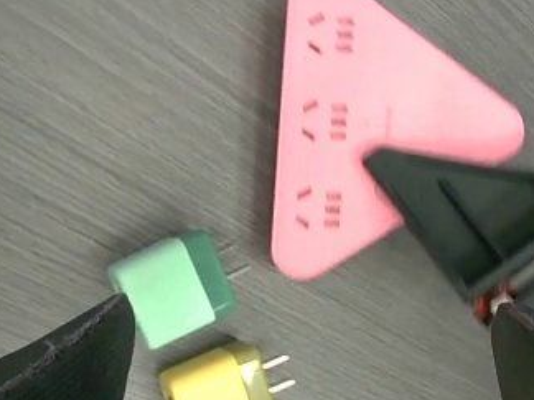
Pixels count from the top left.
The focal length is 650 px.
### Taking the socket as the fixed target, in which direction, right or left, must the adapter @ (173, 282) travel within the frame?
Right.

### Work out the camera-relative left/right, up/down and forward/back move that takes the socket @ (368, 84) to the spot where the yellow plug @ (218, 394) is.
Left 68 millimetres, down 142 millimetres, back 10 millimetres.

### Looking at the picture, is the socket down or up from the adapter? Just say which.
Up.

